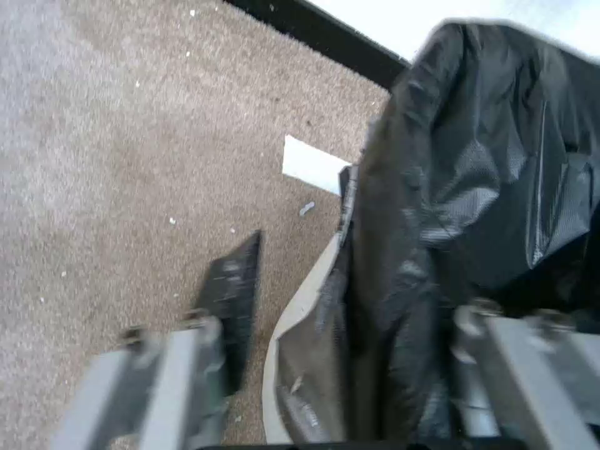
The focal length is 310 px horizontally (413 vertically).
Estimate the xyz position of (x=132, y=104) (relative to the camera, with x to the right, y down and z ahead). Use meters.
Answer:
(-0.203, -0.115, 0.370)

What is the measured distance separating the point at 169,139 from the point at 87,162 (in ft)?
0.290

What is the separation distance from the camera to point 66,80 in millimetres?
349

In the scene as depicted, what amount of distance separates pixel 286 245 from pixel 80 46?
12.28 inches

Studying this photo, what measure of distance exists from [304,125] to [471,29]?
0.347 m

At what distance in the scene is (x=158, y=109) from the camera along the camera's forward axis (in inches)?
14.98

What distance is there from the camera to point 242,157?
15.92 inches

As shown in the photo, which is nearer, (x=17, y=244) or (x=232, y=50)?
(x=17, y=244)

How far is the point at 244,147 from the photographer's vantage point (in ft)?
1.345

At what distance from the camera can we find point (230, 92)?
43.1 centimetres

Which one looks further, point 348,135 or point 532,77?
point 348,135

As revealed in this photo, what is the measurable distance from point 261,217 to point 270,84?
17.3cm

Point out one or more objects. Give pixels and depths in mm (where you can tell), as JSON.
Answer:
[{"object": "bag", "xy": [475, 187]}, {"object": "white slip", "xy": [312, 165], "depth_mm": 445}]

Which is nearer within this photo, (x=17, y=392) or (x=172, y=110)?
(x=17, y=392)

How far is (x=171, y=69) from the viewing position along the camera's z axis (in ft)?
1.332

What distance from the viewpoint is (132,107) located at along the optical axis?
1.208ft

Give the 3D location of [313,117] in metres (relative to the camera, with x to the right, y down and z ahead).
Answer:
(0.022, -0.132, 0.477)

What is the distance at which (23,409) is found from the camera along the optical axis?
0.826 ft
